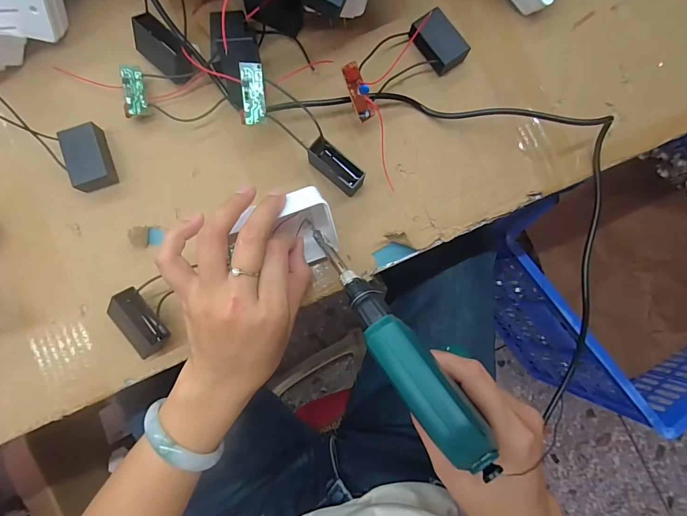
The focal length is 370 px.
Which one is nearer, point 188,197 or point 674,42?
point 188,197

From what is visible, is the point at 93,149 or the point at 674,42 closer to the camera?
the point at 93,149

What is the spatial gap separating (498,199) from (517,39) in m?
0.151

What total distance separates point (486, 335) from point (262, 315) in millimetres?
348

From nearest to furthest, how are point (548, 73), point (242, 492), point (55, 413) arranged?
point (55, 413) < point (548, 73) < point (242, 492)

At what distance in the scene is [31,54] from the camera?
311mm

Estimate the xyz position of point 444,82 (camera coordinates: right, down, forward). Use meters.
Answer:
(0.091, -0.158, 0.334)

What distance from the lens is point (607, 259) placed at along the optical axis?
0.848 metres

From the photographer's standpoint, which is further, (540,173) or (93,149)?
(540,173)

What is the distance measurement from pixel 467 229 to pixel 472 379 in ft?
0.431

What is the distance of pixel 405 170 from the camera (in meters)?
0.324

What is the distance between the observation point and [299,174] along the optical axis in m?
0.319

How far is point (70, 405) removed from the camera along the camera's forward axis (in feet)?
0.948

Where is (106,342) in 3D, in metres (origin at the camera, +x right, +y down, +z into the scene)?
(-0.189, 0.067, 0.297)

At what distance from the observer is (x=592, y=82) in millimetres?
339

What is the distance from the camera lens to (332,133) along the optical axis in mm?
324

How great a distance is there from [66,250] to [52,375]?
0.322 feet

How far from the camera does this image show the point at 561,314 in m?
0.687

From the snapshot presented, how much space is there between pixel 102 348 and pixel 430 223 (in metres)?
0.286

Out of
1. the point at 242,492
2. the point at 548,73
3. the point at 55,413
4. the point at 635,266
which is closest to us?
the point at 55,413

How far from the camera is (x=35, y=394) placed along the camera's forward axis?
28.8 centimetres

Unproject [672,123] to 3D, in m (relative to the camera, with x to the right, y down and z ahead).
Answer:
(0.296, -0.122, 0.337)

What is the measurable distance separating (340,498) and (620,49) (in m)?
0.495
